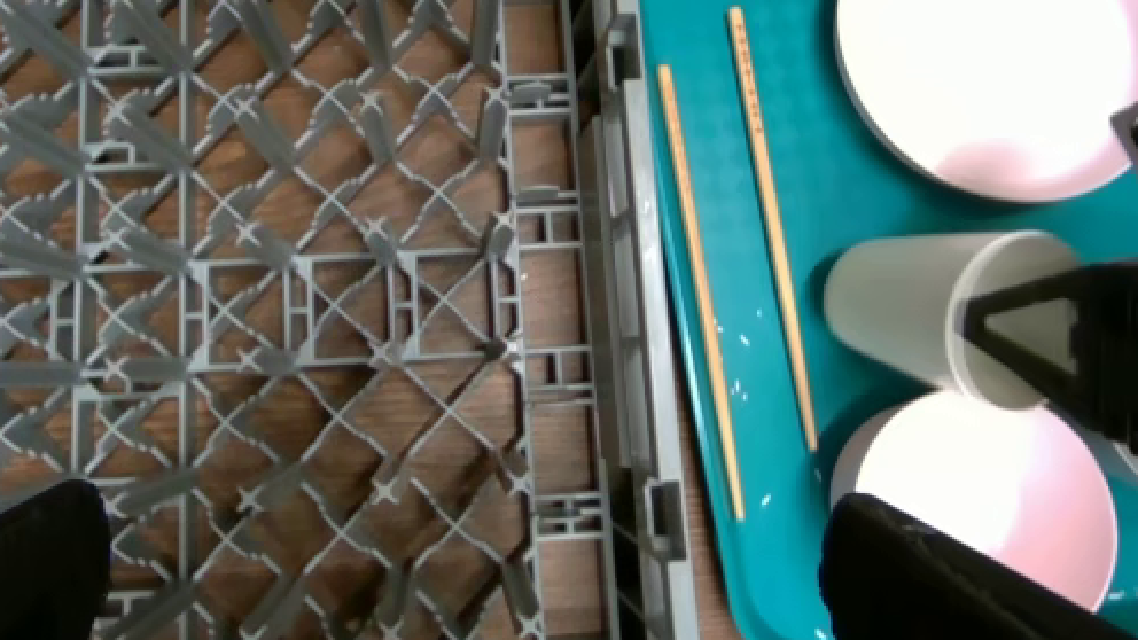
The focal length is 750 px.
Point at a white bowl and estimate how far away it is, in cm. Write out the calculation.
Location: (987, 471)
Opposite edges: (866, 423), (1115, 528)
Span in pixels = √((1115 - 866)² + (528 - 423)²) = 270 px
Actual span ≈ 12.2 cm
Depth = focal length × actual span / span in pixels = 750 × 12.2 / 270 = 33.9 cm
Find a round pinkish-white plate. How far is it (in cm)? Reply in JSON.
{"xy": [1008, 40], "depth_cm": 41.8}
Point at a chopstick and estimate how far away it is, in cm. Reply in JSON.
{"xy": [666, 81], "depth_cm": 40.7}
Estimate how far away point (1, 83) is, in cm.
38.7
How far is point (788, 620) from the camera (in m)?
0.37
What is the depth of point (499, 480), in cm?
36.1
